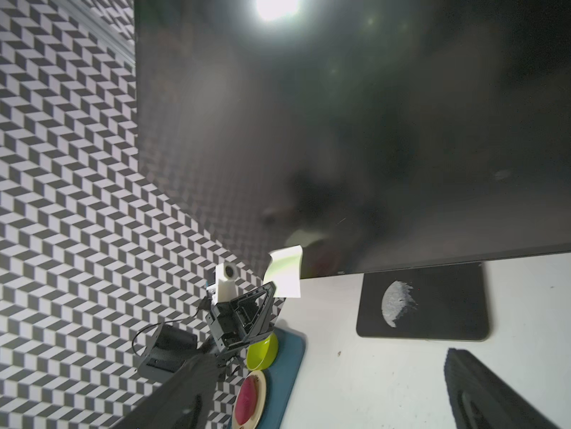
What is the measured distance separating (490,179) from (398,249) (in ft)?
0.365

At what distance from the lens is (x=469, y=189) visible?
0.163 meters

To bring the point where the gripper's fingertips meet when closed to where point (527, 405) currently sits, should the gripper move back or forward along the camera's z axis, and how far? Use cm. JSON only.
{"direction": "back", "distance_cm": 4.0}

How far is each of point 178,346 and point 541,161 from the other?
1.568 ft

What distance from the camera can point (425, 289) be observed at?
0.407m

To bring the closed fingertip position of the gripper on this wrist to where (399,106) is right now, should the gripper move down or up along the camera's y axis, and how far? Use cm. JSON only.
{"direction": "up", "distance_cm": 11.9}

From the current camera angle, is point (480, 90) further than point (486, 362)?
No

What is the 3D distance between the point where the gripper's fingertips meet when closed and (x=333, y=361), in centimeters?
46.3

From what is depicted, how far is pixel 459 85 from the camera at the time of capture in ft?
0.420

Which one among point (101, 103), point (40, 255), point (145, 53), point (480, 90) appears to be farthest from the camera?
point (101, 103)

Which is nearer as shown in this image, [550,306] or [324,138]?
[324,138]

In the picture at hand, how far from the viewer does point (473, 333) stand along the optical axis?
1.045ft

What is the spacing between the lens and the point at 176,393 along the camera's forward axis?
0.260 feet

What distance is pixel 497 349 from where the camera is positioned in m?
0.294

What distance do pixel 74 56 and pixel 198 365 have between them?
2.705ft

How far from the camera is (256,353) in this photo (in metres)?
0.670

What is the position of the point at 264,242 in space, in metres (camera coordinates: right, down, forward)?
(-0.034, 0.047, 0.418)

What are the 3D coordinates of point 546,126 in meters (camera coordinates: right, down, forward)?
(0.141, -0.045, 0.118)

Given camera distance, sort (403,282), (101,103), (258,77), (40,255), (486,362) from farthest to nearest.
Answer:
(101,103), (40,255), (403,282), (486,362), (258,77)

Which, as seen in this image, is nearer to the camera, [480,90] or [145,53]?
[480,90]

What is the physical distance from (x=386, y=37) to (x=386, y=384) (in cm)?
44.8

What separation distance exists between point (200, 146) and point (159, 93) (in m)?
0.065

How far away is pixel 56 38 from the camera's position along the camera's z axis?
622mm

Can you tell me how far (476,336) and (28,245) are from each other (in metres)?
0.868

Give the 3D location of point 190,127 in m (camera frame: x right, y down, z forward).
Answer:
(-0.110, -0.095, 0.296)

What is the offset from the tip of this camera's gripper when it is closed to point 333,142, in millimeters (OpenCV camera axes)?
(32, -109, 105)

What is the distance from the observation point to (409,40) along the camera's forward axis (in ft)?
0.421
